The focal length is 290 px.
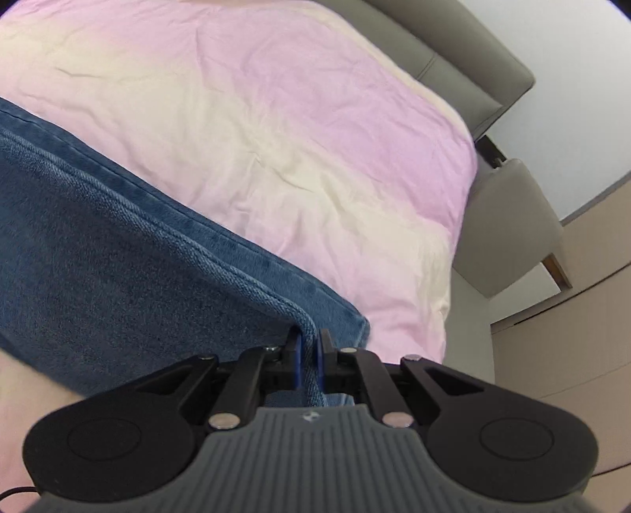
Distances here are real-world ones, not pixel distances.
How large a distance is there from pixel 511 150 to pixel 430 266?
940mm

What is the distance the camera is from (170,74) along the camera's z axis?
375 millimetres

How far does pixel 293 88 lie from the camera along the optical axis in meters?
0.487

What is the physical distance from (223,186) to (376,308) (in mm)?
265

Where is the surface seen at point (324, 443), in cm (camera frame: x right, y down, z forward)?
(0.1, 3.5, 5.0)

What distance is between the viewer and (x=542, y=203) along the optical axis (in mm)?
733

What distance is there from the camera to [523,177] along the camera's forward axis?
2.264 feet

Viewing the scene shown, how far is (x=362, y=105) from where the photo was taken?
548 millimetres

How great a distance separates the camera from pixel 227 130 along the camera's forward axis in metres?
0.392

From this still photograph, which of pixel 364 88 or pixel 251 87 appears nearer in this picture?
pixel 251 87

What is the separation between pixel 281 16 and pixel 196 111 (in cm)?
43.9

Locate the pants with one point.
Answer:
(118, 257)

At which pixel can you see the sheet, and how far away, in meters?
[296, 137], 0.456 meters

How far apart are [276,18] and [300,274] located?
0.668 meters

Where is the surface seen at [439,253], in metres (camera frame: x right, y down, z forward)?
(0.243, -0.028, 0.545)

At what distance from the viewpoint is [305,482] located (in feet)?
0.133

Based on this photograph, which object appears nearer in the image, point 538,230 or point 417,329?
point 417,329

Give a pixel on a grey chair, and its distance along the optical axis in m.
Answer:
[508,229], 0.803 m

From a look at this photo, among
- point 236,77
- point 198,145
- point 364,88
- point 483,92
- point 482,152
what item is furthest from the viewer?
point 482,152

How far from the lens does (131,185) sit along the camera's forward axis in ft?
0.901
